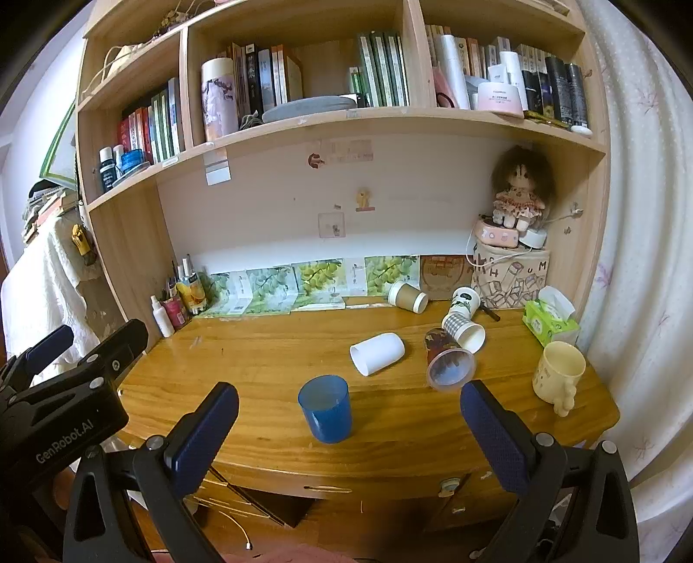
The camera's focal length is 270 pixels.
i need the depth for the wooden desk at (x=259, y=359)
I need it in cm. 57.2 cm
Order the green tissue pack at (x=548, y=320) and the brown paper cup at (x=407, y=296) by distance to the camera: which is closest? the green tissue pack
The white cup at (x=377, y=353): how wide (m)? 0.063 m
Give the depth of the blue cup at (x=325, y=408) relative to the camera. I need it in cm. 32.6 cm
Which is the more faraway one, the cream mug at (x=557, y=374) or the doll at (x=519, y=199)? the doll
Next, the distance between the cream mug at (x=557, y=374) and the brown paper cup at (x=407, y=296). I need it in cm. 40.2 cm
